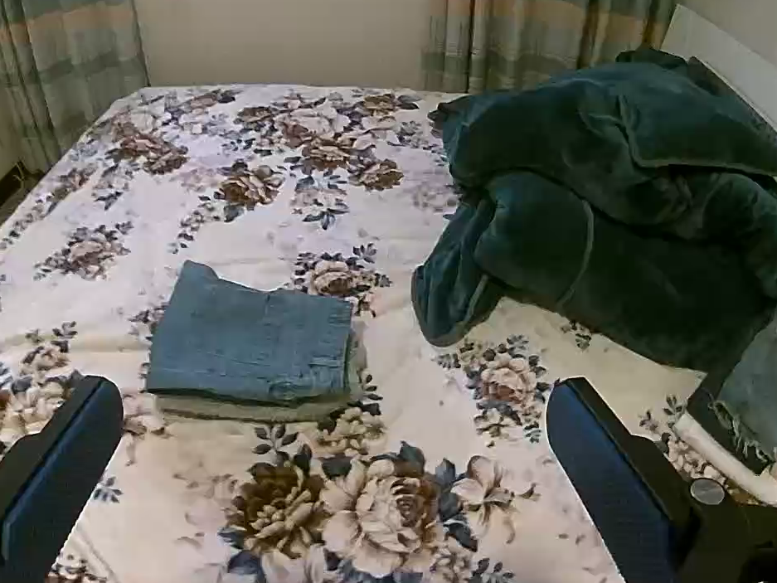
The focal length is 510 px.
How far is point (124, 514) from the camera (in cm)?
61.4
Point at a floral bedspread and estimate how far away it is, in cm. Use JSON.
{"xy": [389, 567], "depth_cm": 57.0}
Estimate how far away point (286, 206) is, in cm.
117.7
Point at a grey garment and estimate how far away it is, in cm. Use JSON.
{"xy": [233, 342], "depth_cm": 76.4}
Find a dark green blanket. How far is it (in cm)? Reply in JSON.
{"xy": [624, 200], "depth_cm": 80.9}
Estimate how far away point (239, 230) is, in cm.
111.7
